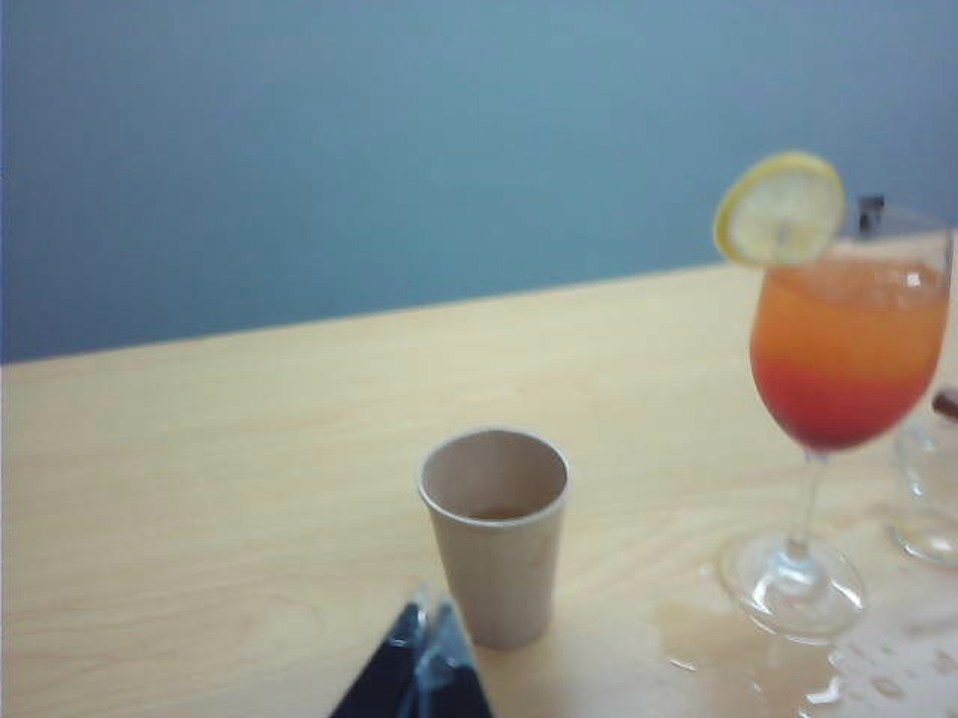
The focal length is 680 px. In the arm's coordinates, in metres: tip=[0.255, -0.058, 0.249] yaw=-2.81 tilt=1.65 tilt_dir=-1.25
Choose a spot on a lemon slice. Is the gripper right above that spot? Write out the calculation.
Lemon slice: at (780, 216)
Going straight down, the gripper lands: below the picture
Error right in the picture ≈ 0.130 m
Error up in the picture ≈ 0.220 m
Picture right, in the arm's axes = (cos(yaw), sin(yaw)) = (cos(-2.81), sin(-2.81)) = (-0.946, -0.326)
Picture up, in the arm's axes = (-sin(yaw), cos(yaw)) = (0.326, -0.946)
Move = error right × picture right + error up × picture up = 0.130 × (-0.946, -0.326) + 0.220 × (0.326, -0.946) = (-0.051, -0.251) m
Target = tip + move = (0.255, -0.058) + (-0.051, -0.251) = (0.204, -0.309) m
Distance to move = √((-0.051)² + (-0.251)²) = 0.256 m
Lined up (within 0.02 m)? 0.256 ≥ 0.02, so no
